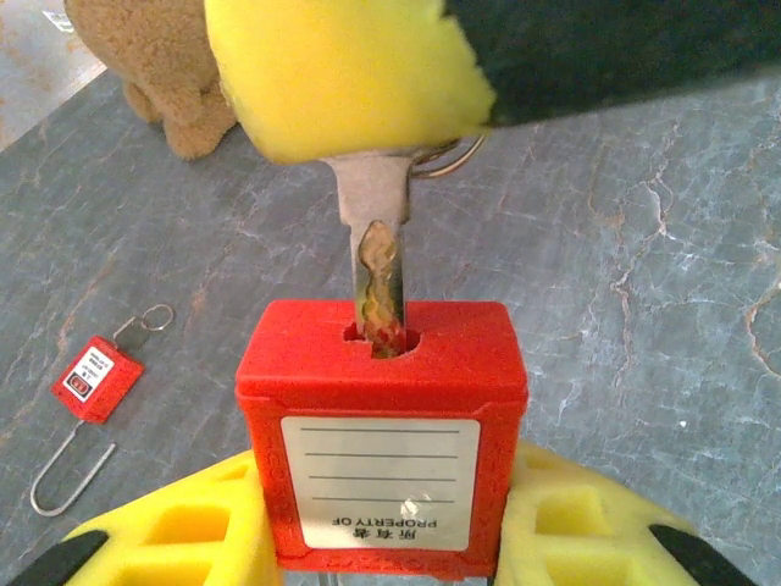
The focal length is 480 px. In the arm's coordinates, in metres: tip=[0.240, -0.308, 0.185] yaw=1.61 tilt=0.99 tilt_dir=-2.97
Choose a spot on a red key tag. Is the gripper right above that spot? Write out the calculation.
Red key tag: at (95, 381)
Where the gripper would land: (390, 471)
Offset right in the picture: about -0.225 m
Offset up in the picture: about 0.088 m
Picture right, in the arm's axes = (cos(yaw), sin(yaw)) = (cos(1.61), sin(1.61)) = (-0.039, 0.999)
Picture up, in the arm's axes = (-sin(yaw), cos(yaw)) = (-0.999, -0.039)
Move = offset right * picture right + offset up * picture up = -0.225 * (-0.039, 0.999) + 0.088 * (-0.999, -0.039) = (-0.079, -0.228) m
New position = tip + move = (0.240, -0.308) + (-0.079, -0.228) = (0.161, -0.536) m
Distance to move = sqrt((-0.079)^2 + (-0.228)^2) = 0.241 m
Lined up (within 0.02 m)? 0.241 >= 0.02, so no
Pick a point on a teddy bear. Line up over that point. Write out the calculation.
Teddy bear: at (150, 42)
Where the gripper would land: (390, 471)
Offset right in the picture: about -0.181 m
Offset up in the picture: about 0.299 m
Picture right, in the arm's axes = (cos(yaw), sin(yaw)) = (cos(1.61), sin(1.61)) = (-0.039, 0.999)
Picture up, in the arm's axes = (-sin(yaw), cos(yaw)) = (-0.999, -0.039)
Move = offset right * picture right + offset up * picture up = -0.181 * (-0.039, 0.999) + 0.299 * (-0.999, -0.039) = (-0.292, -0.192) m
New position = tip + move = (0.240, -0.308) + (-0.292, -0.192) = (-0.052, -0.500) m
Distance to move = sqrt((-0.292)^2 + (-0.192)^2) = 0.349 m
Already lined up (within 0.02 m)? 0.349 >= 0.02, so no
